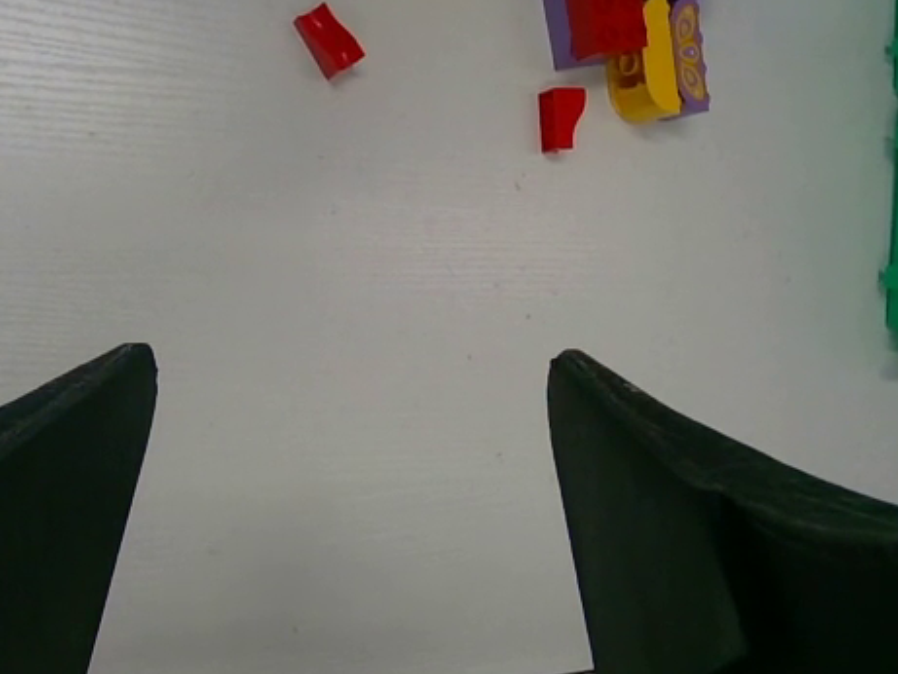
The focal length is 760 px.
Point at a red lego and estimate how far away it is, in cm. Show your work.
Pixel: (332, 45)
Edges: (309, 11), (346, 66)
Apparent span = √((346 − 309)² + (66 − 11)²) = 66 px
True span ≈ 3.1 cm
Distance = focal length × true span / apparent span = 760 × 3.1 / 66 = 35.7 cm
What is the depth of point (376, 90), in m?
0.370
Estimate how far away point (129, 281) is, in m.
0.332
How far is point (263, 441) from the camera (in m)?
0.352
